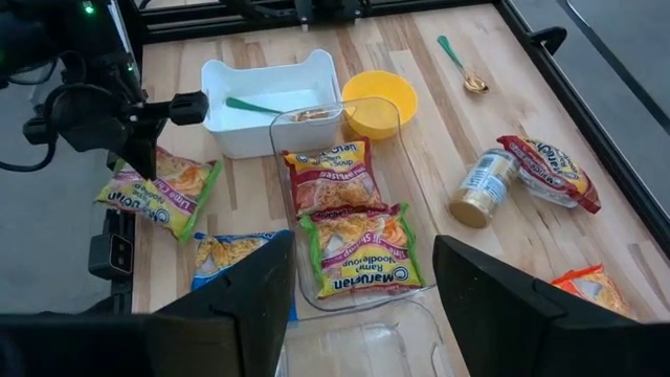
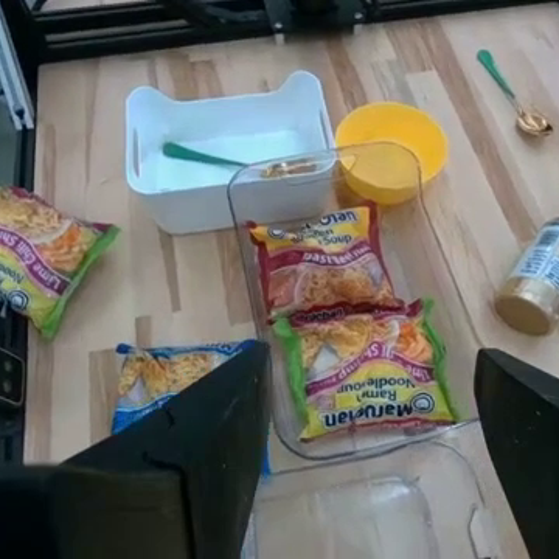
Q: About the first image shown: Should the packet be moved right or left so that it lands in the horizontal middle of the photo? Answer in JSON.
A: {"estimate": "left"}
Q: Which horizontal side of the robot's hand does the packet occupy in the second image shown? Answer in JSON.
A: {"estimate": "left"}
